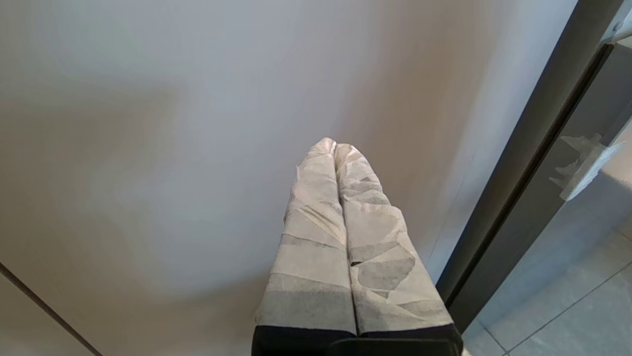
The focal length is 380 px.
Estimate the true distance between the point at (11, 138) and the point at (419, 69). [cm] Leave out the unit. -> 27.8
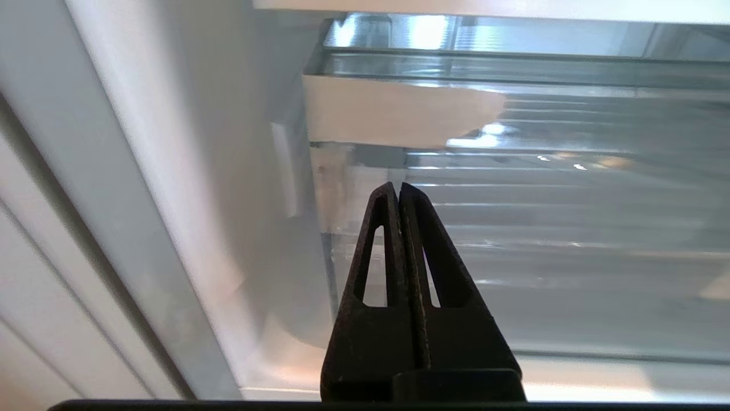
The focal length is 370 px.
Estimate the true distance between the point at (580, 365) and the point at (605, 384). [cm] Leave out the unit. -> 1.2
